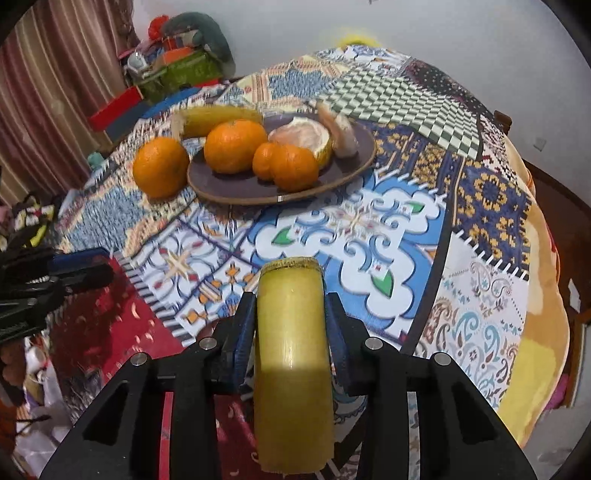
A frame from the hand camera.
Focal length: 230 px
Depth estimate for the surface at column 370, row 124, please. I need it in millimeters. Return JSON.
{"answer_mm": 272}
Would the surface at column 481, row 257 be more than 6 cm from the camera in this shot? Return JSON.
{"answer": true}
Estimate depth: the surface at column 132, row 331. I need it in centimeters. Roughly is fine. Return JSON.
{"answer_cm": 13}
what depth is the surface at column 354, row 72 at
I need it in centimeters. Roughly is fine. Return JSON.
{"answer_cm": 37}
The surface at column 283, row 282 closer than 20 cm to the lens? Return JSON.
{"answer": true}
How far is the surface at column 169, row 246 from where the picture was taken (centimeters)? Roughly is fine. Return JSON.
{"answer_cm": 18}
